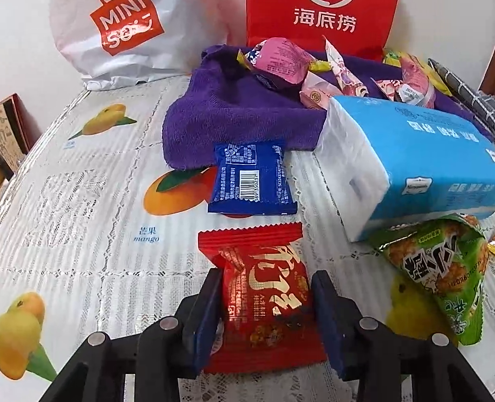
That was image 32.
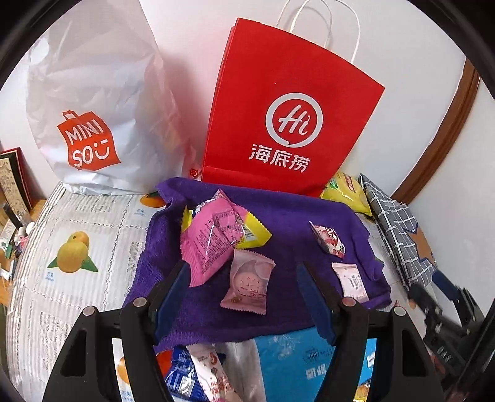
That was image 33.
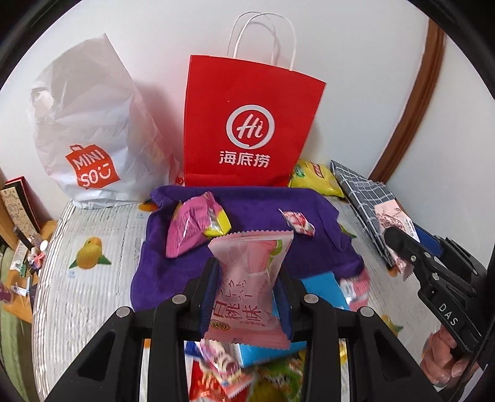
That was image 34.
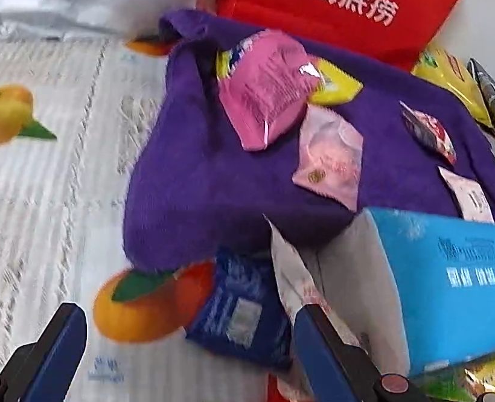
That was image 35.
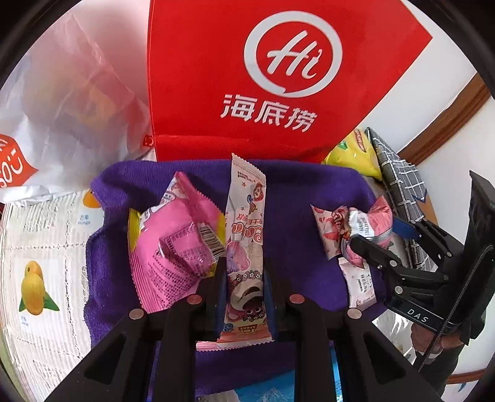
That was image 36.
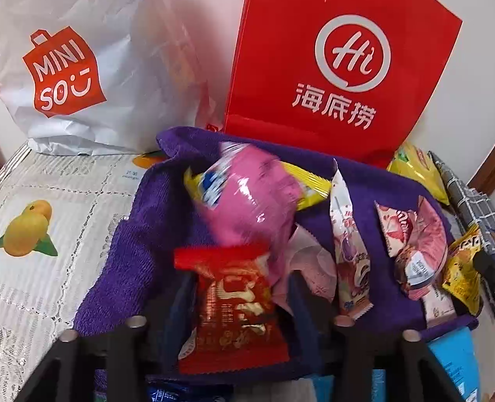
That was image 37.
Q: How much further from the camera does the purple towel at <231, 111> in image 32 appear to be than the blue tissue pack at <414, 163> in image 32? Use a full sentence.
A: The difference in camera distance, the purple towel at <231, 111> in image 32 minus the blue tissue pack at <414, 163> in image 32, is 2.5 inches.
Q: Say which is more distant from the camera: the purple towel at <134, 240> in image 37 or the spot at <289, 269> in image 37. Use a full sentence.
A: Of the purple towel at <134, 240> in image 37 and the spot at <289, 269> in image 37, the more remote from the camera is the spot at <289, 269> in image 37.
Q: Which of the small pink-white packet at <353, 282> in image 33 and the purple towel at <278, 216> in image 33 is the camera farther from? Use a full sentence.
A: In terms of distance to the camera, between the small pink-white packet at <353, 282> in image 33 and the purple towel at <278, 216> in image 33 the larger belongs to the purple towel.
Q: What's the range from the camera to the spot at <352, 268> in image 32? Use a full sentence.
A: The range from the camera to the spot at <352, 268> in image 32 is 5.0 inches.
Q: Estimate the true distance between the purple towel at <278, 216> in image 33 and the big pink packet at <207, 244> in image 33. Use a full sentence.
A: The distance from the purple towel at <278, 216> in image 33 to the big pink packet at <207, 244> in image 33 is 6.1 inches.
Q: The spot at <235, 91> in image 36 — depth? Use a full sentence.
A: The estimated depth of the spot at <235, 91> in image 36 from the camera is 5.3 inches.
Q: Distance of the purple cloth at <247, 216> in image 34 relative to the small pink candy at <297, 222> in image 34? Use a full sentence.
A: Measured point to point, the small pink candy at <297, 222> in image 34 and the purple cloth at <247, 216> in image 34 are 3.7 inches apart.
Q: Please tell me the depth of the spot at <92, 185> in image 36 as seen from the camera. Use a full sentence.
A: Looking through the camera, the spot at <92, 185> in image 36 is about 5.2 inches away.
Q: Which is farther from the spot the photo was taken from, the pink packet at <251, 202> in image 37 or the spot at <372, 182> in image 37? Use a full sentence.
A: Depth comparison of the pink packet at <251, 202> in image 37 and the spot at <372, 182> in image 37: the farther is the spot at <372, 182> in image 37.
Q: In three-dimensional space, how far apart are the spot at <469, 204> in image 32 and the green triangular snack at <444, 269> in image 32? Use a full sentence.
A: The direct distance between the spot at <469, 204> in image 32 and the green triangular snack at <444, 269> in image 32 works out to 2.7 inches.
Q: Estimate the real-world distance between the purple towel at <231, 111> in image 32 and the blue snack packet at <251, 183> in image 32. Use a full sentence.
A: distance from the purple towel at <231, 111> in image 32 to the blue snack packet at <251, 183> in image 32 is roughly 2.2 inches
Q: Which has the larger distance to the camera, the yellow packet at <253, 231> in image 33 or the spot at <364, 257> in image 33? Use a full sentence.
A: Of the yellow packet at <253, 231> in image 33 and the spot at <364, 257> in image 33, the one sitting further away is the spot at <364, 257> in image 33.
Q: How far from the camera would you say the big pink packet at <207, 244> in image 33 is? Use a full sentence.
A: The depth of the big pink packet at <207, 244> in image 33 is 7.5 inches.
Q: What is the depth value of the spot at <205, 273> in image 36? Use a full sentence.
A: From where the picture was taken, the spot at <205, 273> in image 36 is about 4.9 inches away.
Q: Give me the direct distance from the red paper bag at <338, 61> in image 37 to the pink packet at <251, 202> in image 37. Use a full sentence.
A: Taking depth into account, the red paper bag at <338, 61> in image 37 and the pink packet at <251, 202> in image 37 are 6.7 inches apart.
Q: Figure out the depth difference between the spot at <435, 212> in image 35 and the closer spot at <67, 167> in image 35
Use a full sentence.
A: Compared with the spot at <67, 167> in image 35, the spot at <435, 212> in image 35 is farther from the lens by 3.4 inches.
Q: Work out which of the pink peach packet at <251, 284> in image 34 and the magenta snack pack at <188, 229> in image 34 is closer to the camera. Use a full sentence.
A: The nearer to the camera, of the pink peach packet at <251, 284> in image 34 and the magenta snack pack at <188, 229> in image 34, is the pink peach packet.
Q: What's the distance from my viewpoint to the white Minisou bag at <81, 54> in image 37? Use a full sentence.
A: The white Minisou bag at <81, 54> in image 37 is at a depth of 5.5 inches.
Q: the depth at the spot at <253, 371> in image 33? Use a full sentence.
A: Measured from the camera, the spot at <253, 371> in image 33 is 4.8 inches away.
